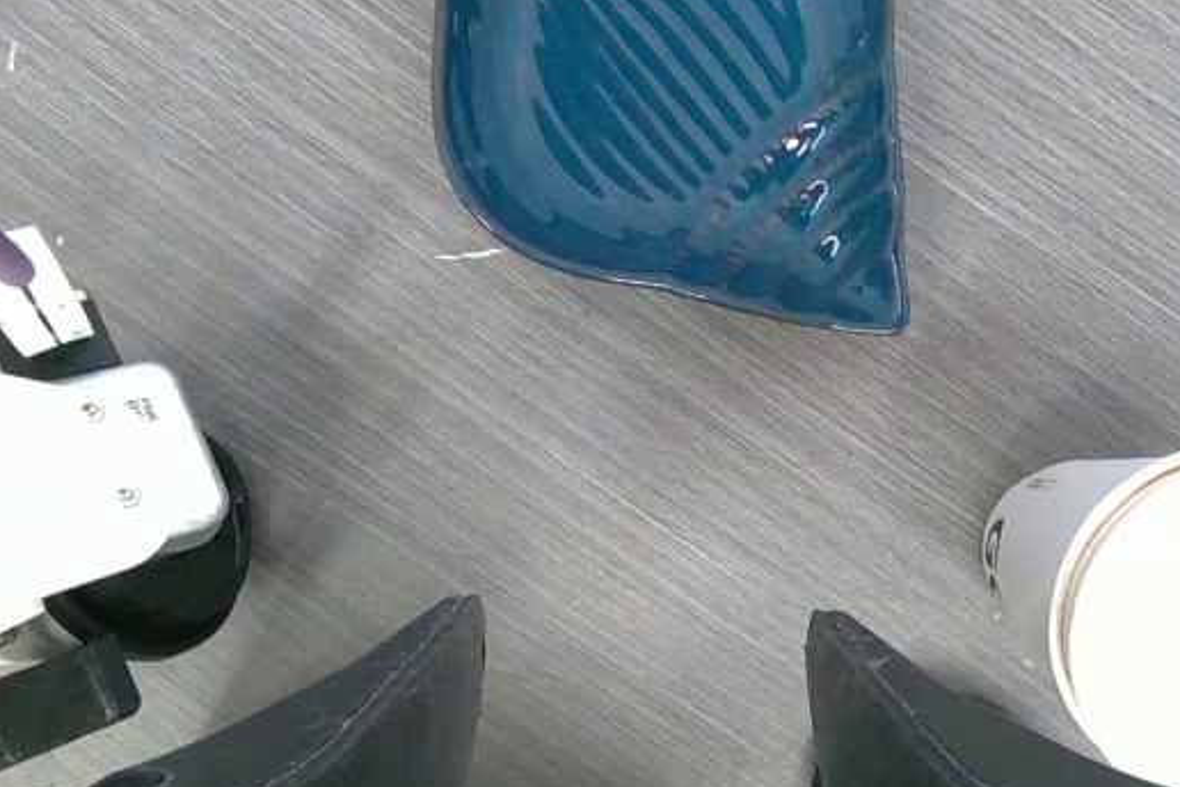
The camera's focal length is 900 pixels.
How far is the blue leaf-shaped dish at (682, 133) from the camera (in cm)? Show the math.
Physical size ≈ 14.8 cm
Opposite edges: (442, 153), (897, 153)
Size in the image = 897 - 442 = 455 px
Distance = focal length · physical size / size in the image = 900 · 14.8 / 455 = 29.3 cm
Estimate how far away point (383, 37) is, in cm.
31.8
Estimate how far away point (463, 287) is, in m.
0.329
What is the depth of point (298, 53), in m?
0.321
